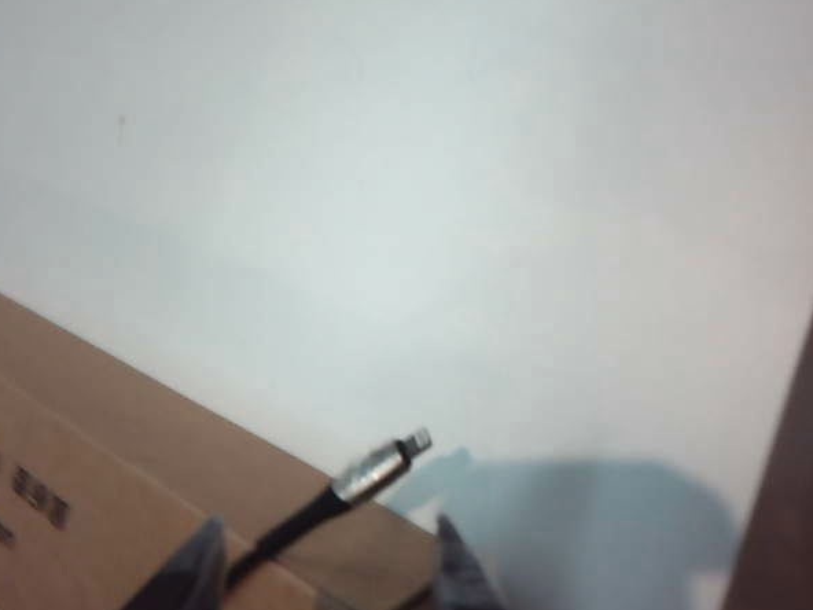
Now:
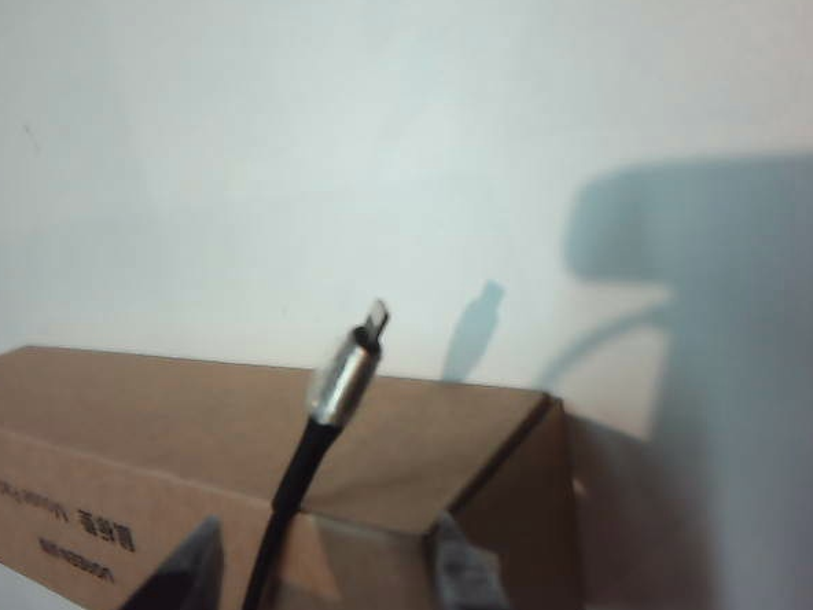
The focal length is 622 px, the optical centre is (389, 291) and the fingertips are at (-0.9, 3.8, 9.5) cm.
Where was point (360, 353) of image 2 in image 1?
[398, 459]
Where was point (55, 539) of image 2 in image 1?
out of view
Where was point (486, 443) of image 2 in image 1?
[421, 574]
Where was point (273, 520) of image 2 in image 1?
[246, 556]
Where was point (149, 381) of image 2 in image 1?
[119, 382]
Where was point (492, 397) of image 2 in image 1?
[426, 540]
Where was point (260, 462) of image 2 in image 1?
[234, 503]
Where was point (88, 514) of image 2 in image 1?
[28, 475]
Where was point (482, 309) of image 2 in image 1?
[444, 467]
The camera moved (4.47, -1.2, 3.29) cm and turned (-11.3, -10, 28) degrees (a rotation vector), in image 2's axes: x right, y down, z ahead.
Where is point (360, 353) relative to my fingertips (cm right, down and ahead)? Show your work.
In image 1: (398, 459)
Lens distortion: small
Corrected for the turn = (398, 459) rotated by (11.3, 10, -28) degrees = (551, 290)
Parallax in x = 551 - 360 = 191 px
Pixels from centre = 551 - 389 = 162 px
Depth = (focal length * move right - pixels from centre * move ahead) / parallax = (622 * 4.47 - 162 * 3.29) / 191 = (2780.34 - 532.98) / 191 = 2247.36 / 191 = 11.8 cm
Right of the camera = (x - centre x) * depth / focal length = (360 - 389) * 11.8 / 622 = -0.6 cm
Down from the camera = (y - centre y) * depth / focal length = (353 - 291) * 11.8 / 622 = 1.2 cm
Offset = (right, down, depth) - fingertips = (-0.6, 1.2, 11.8) - (-0.9, 3.8, 9.5) = (0.3, -2.6, 2.3) cm
Between the fingers? no
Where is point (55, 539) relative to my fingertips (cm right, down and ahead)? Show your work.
In image 1: out of view, so can't triangulate
Depth: about 21.4 cm
Right of the camera = (x - centre x) * depth / focal length = (55 - 389) * 21.4 / 622 = -11.5 cm
Down from the camera = (y - centre y) * depth / focal length = (539 - 291) * 21.4 / 622 = 8.5 cm
Offset = (right, down, depth) - fingertips = (-11.5, 8.5, 21.4) - (-0.9, 3.8, 9.5) = (-10.6, 4.7, 11.9) cm
Between the fingers? no
